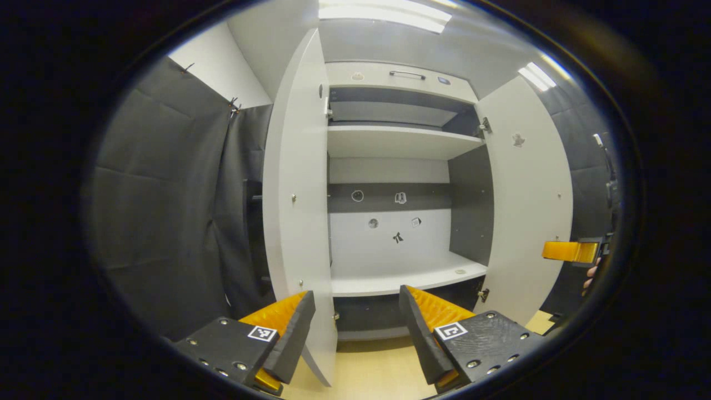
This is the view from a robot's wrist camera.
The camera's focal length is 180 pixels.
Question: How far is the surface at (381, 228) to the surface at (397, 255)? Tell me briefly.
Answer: Close to 5.0 cm.

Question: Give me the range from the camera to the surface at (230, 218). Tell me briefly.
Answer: Maybe 26.8 cm.

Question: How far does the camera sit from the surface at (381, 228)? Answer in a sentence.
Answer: The camera is 23.0 cm from the surface at (381, 228).

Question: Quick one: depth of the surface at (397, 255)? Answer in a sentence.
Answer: That's 22.8 cm.

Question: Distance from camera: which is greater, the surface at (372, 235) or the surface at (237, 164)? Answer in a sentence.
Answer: The surface at (237, 164) is further away.

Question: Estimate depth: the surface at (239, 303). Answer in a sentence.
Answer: It's 26.2 cm away.

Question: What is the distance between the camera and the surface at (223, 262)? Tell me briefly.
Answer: Estimated at 25.7 cm.

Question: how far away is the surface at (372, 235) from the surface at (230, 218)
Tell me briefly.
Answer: Best guess: 25.6 cm.

